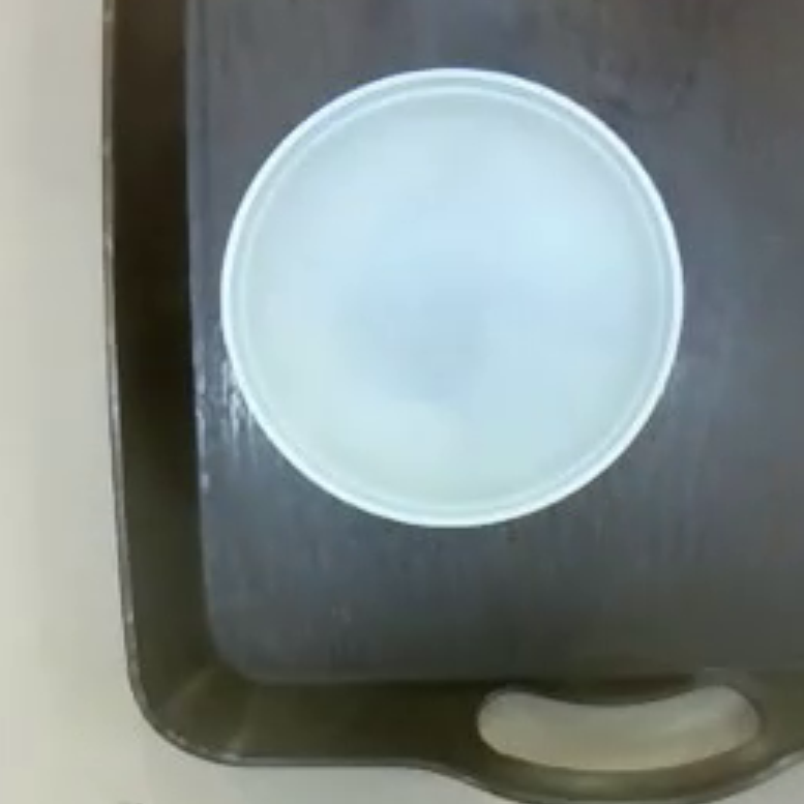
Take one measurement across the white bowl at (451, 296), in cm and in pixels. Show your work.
Physical span ≈ 11.8 cm
Edge pixels: (451, 69), (451, 526)
Span in the image = 526 − 69 = 457 px
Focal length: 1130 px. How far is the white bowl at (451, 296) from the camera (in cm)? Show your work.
Distance from the camera = focal length × physical span / span in the image = 1130 × 11.8 / 457 = 29.2 cm
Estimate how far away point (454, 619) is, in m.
0.34
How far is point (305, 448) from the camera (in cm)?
28.3
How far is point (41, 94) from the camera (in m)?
0.32
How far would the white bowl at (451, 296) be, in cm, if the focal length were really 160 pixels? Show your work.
Distance from the camera = focal length × physical span / span in the image = 160 × 11.8 / 457 = 4.1 cm
